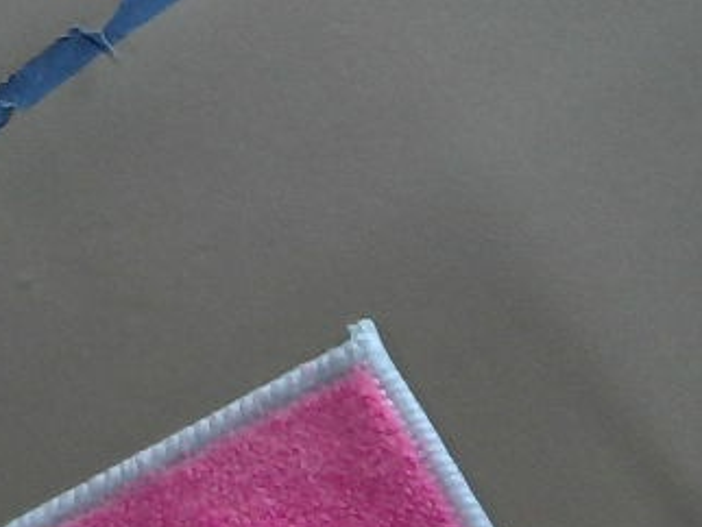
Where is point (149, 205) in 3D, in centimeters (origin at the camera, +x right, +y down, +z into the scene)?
(-4.9, -1.4, 24.4)

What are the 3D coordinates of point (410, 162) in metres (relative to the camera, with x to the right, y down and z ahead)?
(0.014, -0.024, 0.239)

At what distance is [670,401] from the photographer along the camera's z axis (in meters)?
0.231

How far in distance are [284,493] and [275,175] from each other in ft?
0.242

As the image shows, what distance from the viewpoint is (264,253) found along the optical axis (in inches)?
9.48

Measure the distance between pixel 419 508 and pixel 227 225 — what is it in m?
0.078

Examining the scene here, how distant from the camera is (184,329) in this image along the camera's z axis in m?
0.241

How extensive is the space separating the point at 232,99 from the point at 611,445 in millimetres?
117

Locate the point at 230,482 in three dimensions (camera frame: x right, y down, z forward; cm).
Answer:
(-2.8, 5.0, 23.6)

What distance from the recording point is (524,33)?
23.8 centimetres

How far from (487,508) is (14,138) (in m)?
0.144

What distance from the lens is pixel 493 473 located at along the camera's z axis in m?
0.234

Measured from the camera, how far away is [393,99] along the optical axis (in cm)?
24.0

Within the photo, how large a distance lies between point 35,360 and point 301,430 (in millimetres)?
68

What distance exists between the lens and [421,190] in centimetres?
23.8

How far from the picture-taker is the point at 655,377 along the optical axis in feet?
0.761

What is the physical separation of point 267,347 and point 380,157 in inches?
2.06

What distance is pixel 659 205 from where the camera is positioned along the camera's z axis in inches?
9.19
